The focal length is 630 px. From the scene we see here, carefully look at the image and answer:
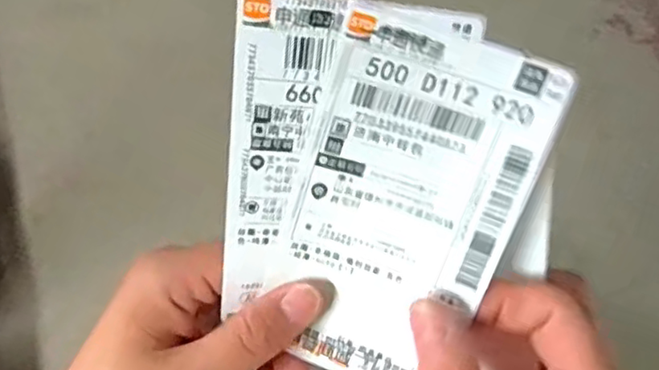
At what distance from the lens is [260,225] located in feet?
0.73

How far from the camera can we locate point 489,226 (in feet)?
0.71

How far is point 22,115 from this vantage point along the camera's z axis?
148.8 cm

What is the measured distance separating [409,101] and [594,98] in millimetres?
1477

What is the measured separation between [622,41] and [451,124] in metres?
1.47

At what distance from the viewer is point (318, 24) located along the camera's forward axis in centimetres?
19.4

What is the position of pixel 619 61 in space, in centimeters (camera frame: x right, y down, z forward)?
(69.3, -29.6, 149.4)

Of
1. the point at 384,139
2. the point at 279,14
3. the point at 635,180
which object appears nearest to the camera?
the point at 279,14

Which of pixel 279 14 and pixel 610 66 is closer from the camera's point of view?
pixel 279 14

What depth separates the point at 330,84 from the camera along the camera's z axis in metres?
0.20

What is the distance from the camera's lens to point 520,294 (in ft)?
0.72

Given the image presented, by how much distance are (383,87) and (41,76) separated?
1.51 m

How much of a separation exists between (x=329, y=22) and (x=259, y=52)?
0.92 inches

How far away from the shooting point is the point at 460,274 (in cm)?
22.1

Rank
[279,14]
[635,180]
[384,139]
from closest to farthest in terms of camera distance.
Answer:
[279,14] → [384,139] → [635,180]

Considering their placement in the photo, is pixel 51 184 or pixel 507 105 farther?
pixel 51 184

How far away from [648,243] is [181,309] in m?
1.47

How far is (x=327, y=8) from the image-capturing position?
0.632 feet

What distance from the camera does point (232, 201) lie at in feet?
0.71

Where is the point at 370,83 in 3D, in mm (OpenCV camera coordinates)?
(13, -33, 203)

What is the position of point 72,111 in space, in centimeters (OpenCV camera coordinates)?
(-62.3, -17.9, 155.3)

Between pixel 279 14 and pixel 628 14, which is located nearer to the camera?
pixel 279 14

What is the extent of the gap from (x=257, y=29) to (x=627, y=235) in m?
1.50
